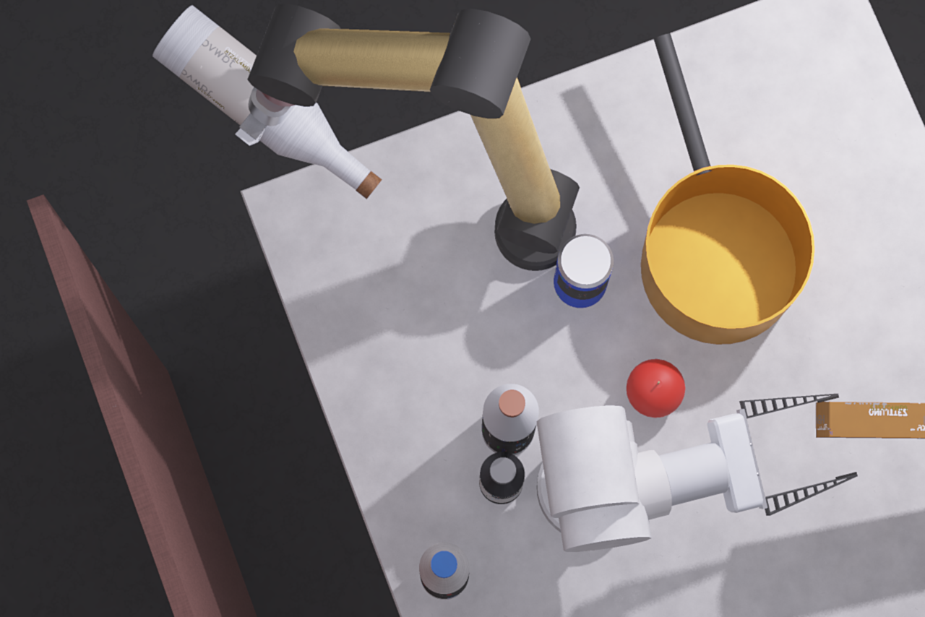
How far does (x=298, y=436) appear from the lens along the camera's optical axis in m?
3.597

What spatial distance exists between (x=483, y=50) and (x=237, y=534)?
62.44 inches

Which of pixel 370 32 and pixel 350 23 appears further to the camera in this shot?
pixel 350 23

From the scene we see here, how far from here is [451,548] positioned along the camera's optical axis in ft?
8.396

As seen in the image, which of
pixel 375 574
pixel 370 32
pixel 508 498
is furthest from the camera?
pixel 375 574

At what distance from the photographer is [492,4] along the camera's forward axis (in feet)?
12.303

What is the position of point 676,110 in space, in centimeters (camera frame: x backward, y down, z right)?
(-266.0, -23.6, 25.5)

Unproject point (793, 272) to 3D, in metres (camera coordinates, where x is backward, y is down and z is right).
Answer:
(-2.739, -0.045, 0.408)

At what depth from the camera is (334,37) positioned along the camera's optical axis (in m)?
2.274

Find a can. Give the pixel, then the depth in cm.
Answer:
(583, 270), 261.7 cm

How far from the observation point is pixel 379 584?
3.548 meters

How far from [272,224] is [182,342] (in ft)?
3.007

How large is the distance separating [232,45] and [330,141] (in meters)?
0.159

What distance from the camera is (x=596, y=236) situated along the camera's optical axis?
262.9 cm

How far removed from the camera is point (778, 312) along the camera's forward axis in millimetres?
2615

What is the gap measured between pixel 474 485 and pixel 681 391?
10.76 inches

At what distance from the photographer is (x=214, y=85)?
101.85 inches

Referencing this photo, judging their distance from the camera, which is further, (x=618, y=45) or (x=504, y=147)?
(x=618, y=45)
